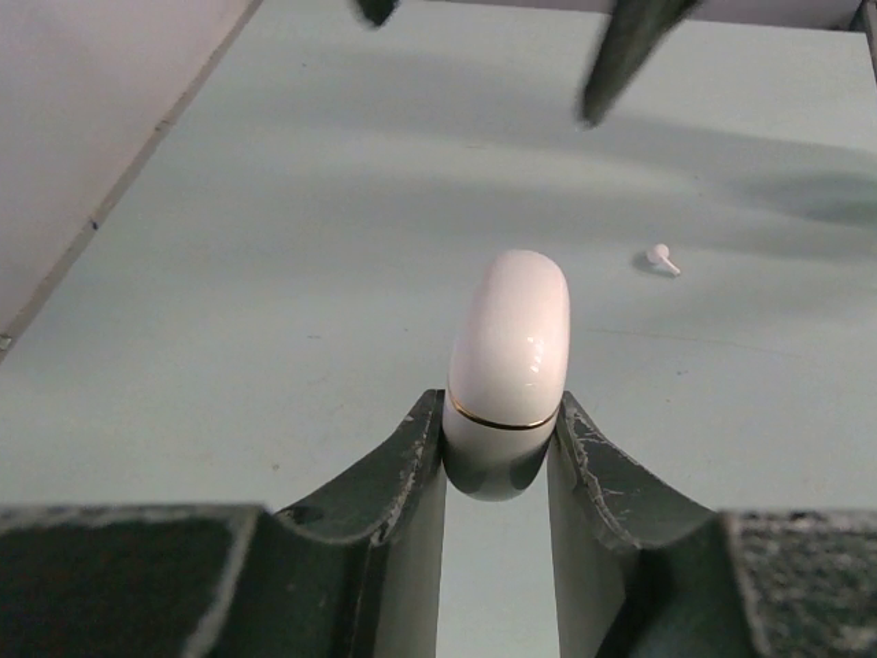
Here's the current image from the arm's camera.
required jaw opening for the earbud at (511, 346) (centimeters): 2.2
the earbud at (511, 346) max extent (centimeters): 5.2
